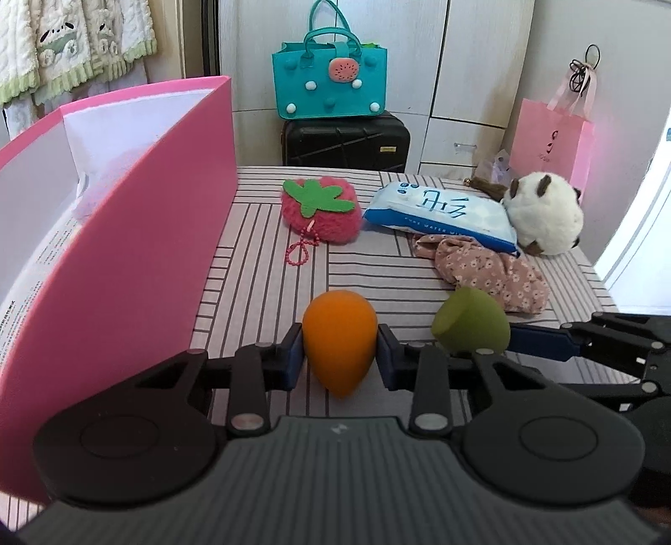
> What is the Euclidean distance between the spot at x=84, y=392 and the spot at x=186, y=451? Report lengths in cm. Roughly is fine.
The spot at x=84, y=392 and the spot at x=186, y=451 are 5 cm apart.
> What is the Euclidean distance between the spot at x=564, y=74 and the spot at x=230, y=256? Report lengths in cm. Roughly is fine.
The spot at x=564, y=74 and the spot at x=230, y=256 are 104 cm apart.
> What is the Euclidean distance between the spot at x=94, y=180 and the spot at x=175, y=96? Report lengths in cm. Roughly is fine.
The spot at x=94, y=180 and the spot at x=175, y=96 are 14 cm apart.
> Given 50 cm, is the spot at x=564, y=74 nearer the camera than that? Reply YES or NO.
NO
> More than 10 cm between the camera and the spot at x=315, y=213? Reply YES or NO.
YES
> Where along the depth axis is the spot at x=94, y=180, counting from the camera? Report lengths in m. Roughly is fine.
The spot at x=94, y=180 has a depth from the camera of 0.25 m.
